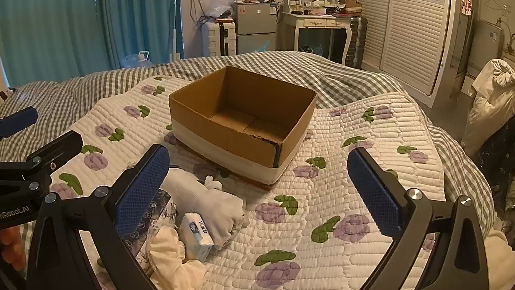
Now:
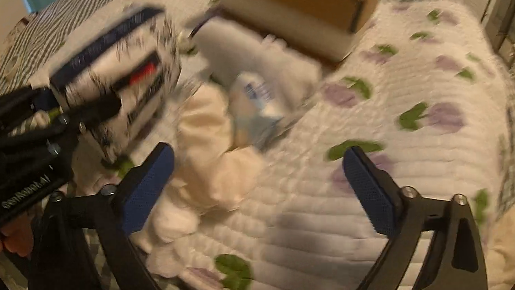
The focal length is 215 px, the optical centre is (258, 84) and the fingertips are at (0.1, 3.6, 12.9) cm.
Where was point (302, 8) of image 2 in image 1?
[235, 150]
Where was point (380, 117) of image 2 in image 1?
[301, 230]
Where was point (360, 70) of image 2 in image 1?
[292, 186]
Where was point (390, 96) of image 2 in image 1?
[313, 210]
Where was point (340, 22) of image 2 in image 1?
[265, 161]
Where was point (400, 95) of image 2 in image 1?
[321, 209]
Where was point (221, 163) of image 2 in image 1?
[179, 272]
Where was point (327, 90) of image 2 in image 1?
[260, 210]
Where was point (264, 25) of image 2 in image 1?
[207, 158]
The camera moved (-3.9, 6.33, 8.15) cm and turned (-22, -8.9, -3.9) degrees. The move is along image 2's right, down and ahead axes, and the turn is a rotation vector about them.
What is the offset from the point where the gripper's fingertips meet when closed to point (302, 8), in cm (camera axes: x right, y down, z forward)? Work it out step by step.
In image 1: (235, 150)
Lens distortion: too large to triangulate
Depth by eye ≈ 23.9 cm
Right of the camera ≈ 5.2 cm
Down from the camera ≈ -9.0 cm
From the fingertips = (right, down, depth) - fingertips = (5.2, -9.0, 23.9) - (0.1, 3.6, 12.9) = (5.1, -12.6, 11.0) cm
Between the fingers? no
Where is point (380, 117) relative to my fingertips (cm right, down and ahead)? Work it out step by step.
In image 1: (301, 230)
Lens distortion: too large to triangulate
Depth by eye ≈ 19.1 cm
Right of the camera ≈ 12.3 cm
Down from the camera ≈ 3.3 cm
From the fingertips = (right, down, depth) - fingertips = (12.3, 3.3, 19.1) - (0.1, 3.6, 12.9) = (12.2, -0.3, 6.2) cm
Between the fingers? no
